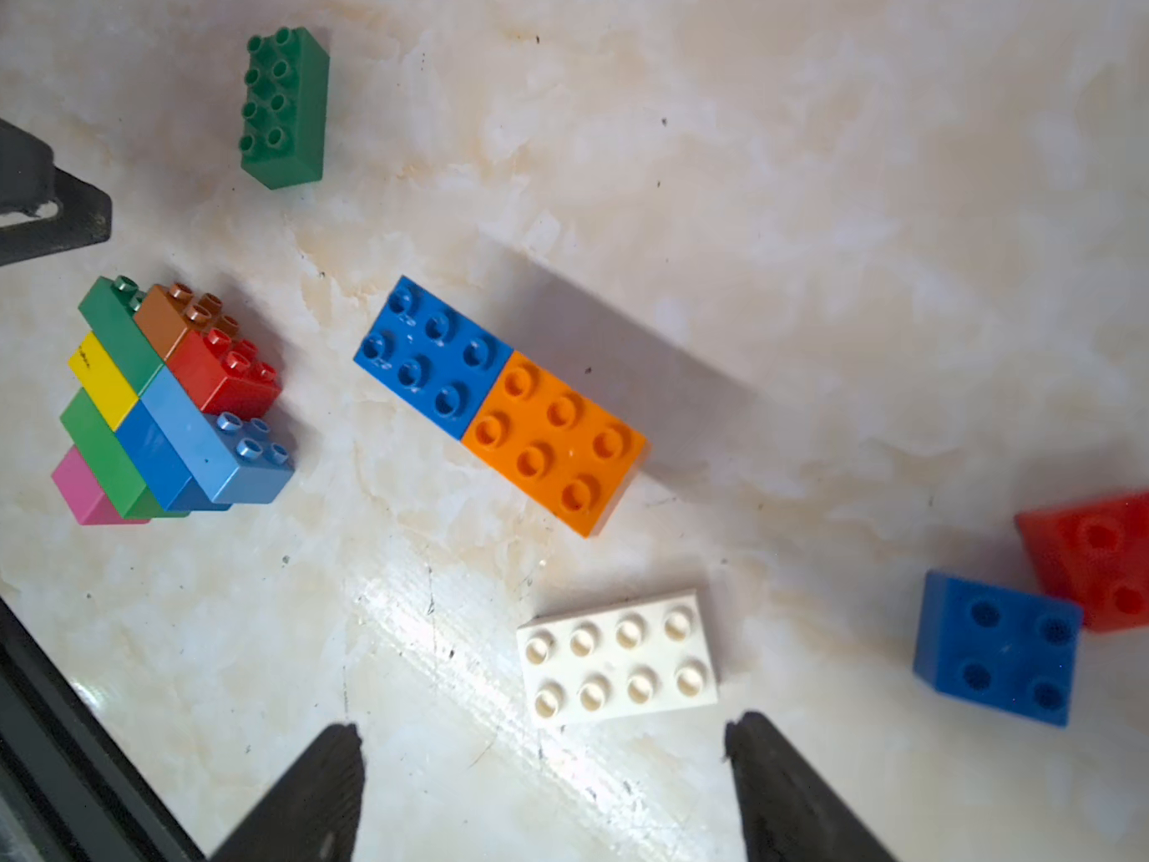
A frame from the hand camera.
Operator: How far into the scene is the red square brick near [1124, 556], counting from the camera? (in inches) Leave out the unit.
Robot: 6.3
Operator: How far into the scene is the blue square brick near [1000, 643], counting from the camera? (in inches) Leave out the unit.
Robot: 6.4
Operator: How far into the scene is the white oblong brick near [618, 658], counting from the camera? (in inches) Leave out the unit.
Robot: 7.6
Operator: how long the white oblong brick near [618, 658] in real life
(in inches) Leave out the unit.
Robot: 2.6
